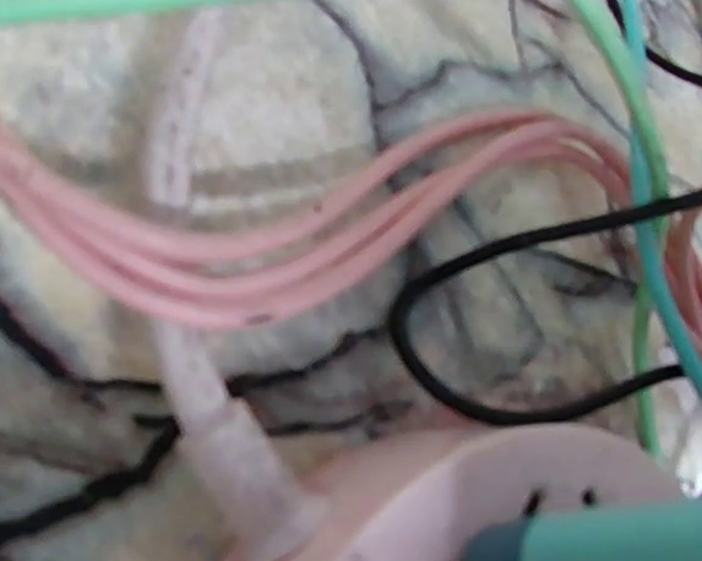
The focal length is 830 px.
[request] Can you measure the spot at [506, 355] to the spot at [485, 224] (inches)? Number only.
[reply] 1
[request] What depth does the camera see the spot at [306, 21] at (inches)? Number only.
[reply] 5
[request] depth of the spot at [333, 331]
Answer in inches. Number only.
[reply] 5
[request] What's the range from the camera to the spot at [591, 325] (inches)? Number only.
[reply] 7
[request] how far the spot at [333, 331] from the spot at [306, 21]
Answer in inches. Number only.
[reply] 2
